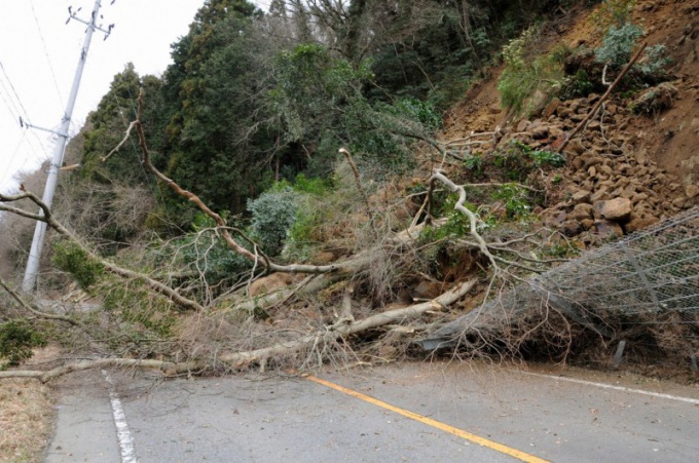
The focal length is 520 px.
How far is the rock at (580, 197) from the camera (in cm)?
874.2
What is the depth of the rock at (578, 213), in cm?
828.9
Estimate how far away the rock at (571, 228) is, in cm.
823.4
